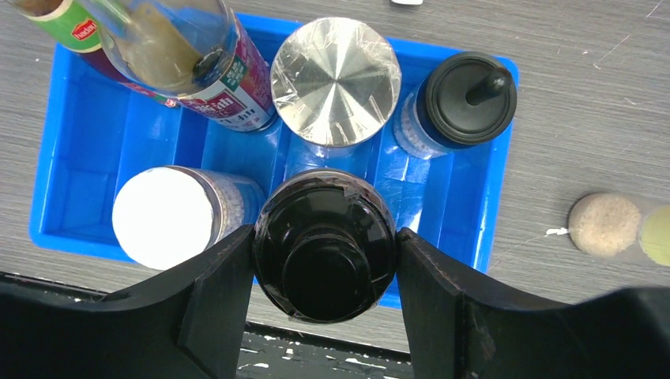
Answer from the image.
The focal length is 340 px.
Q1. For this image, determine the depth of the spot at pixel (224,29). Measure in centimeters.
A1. 16.8 centimeters

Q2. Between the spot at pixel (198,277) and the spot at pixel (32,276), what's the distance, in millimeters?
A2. 376 millimeters

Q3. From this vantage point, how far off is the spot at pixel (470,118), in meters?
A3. 0.223 meters

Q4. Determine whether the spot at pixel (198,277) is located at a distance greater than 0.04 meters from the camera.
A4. yes

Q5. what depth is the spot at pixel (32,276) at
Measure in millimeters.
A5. 344 millimeters

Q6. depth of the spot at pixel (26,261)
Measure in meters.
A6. 0.344 meters

